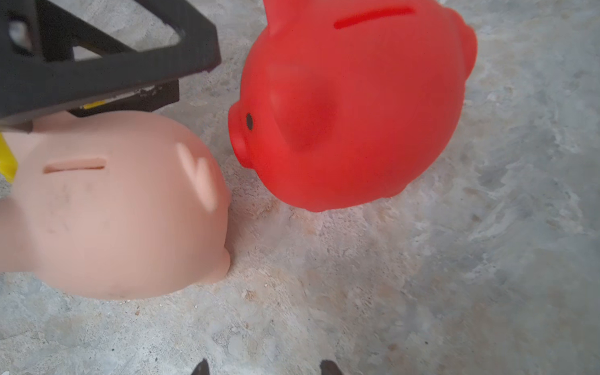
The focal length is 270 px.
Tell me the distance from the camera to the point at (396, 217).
about 19.8 centimeters
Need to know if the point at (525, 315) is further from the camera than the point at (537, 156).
no
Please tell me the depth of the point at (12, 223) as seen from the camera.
about 9.2 centimeters
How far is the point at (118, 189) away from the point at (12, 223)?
about 4.4 centimeters
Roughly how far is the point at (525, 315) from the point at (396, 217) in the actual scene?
about 8.6 centimeters
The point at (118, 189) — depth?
about 9.9 centimeters
